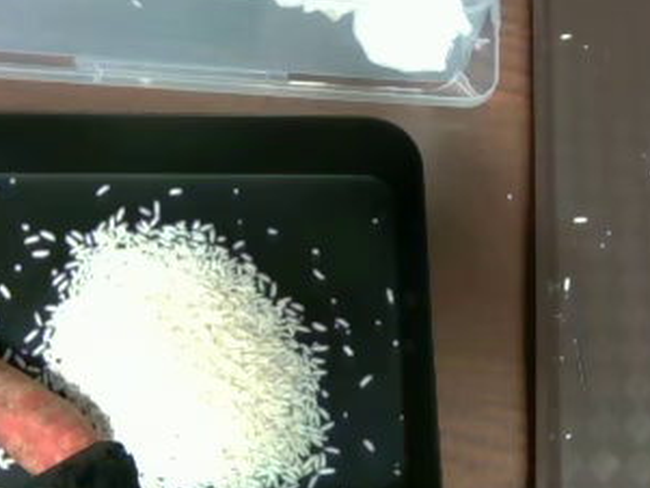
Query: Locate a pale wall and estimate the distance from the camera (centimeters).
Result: not in this picture
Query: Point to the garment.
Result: can't see any garment
